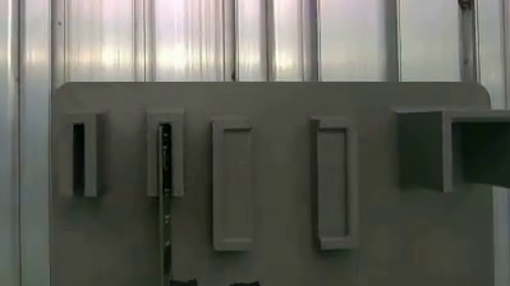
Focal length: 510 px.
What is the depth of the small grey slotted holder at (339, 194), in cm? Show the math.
True span ≈ 20.6 cm
Edges: (51, 244), (492, 244)
Span in pixels = 492 − 51 = 441 px
Distance = focal length × true span ÷ span in pixels = 510 × 20.6 ÷ 441 = 23.8 cm
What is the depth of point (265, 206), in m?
0.232
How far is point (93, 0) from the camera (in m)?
0.242
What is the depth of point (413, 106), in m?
0.237
